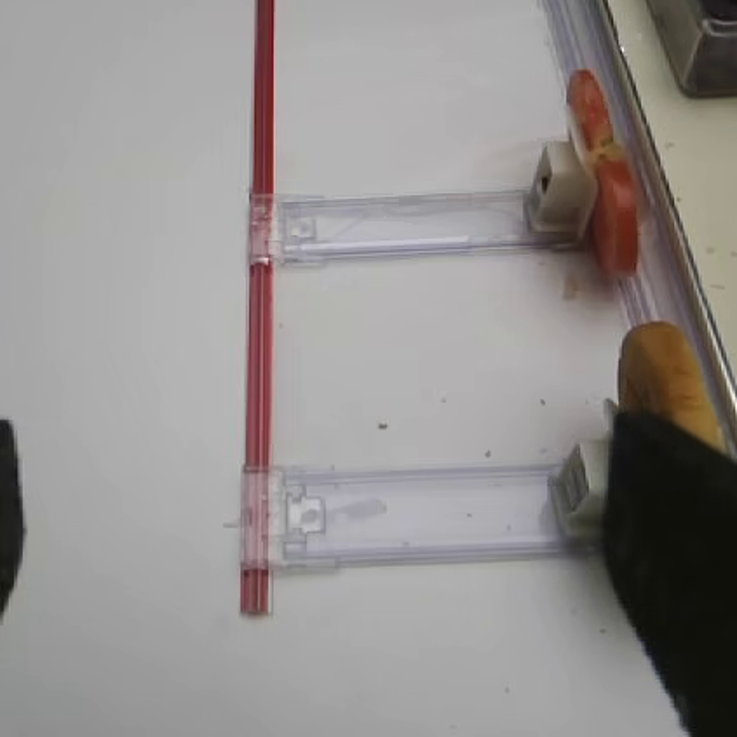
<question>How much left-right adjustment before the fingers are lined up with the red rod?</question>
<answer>left: 0.8 inches</answer>
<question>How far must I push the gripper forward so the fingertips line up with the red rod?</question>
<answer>about 8.4 inches</answer>
